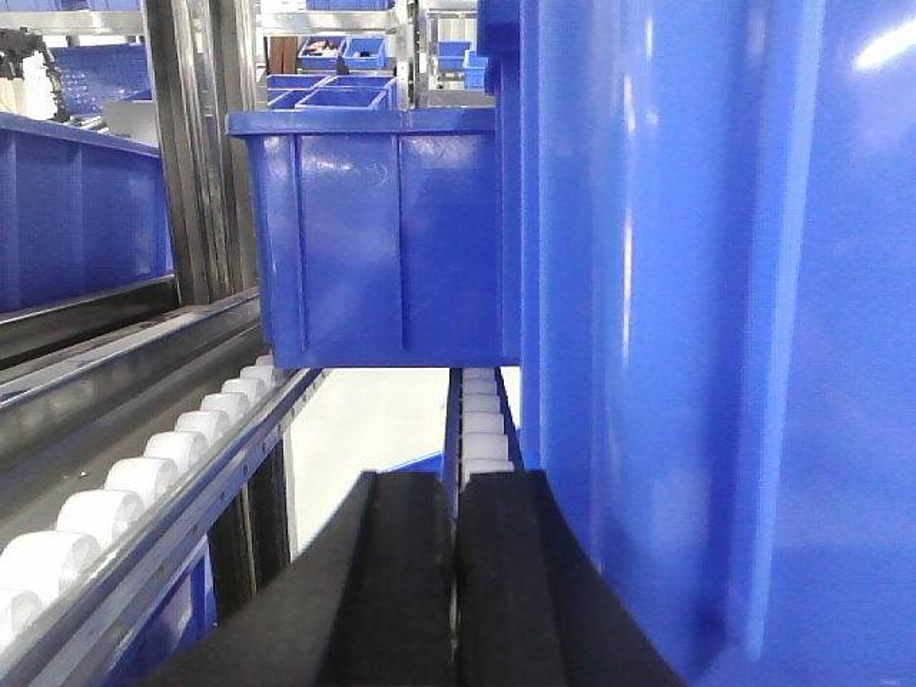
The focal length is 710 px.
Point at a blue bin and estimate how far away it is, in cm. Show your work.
Pixel: (379, 235)
Endpoints: (372, 111), (374, 365)
Span in the image = sqrt((374 - 372)^2 + (365 - 111)^2) = 254 px
True span: about 18.2 cm
Depth = focal length * true span / span in the image = 710 * 18.2 / 254 = 50.9 cm
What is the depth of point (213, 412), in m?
0.472
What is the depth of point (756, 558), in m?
0.130
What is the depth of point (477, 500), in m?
0.102
